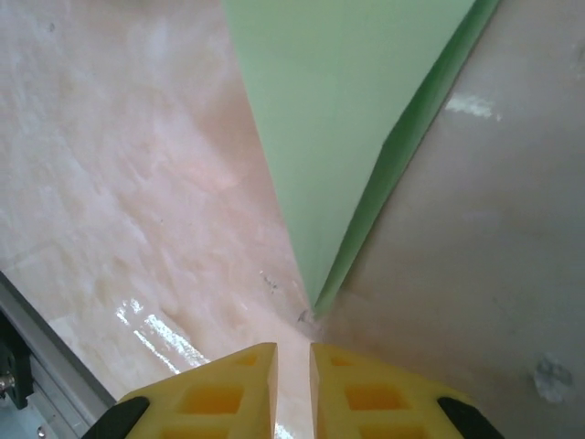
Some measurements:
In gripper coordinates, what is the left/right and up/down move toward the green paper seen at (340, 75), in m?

0.01 to the right, then 0.07 up

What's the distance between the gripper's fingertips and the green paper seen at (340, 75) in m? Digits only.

0.07

